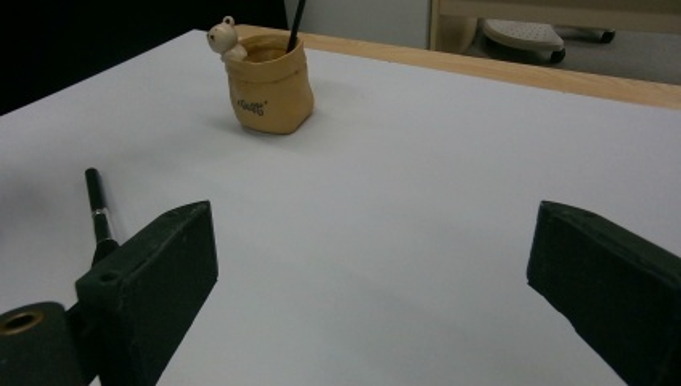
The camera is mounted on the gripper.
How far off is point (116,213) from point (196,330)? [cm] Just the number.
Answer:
15.1
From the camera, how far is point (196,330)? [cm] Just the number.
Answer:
21.0
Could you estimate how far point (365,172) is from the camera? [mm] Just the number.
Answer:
298
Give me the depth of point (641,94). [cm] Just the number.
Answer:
37.1
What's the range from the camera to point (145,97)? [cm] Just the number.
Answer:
45.5
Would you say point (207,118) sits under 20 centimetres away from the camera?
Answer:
no
